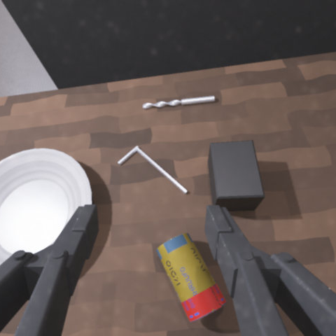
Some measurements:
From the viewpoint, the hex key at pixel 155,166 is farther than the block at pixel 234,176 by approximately 5.3 centimeters.
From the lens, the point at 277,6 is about 64.2 centimeters away.
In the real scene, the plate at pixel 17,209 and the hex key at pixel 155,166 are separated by 16.1 centimeters, point to point.
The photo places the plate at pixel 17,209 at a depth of 26.7 centimeters.
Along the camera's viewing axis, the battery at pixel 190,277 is 19.9 centimeters out.
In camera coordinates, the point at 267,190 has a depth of 26.1 centimeters.
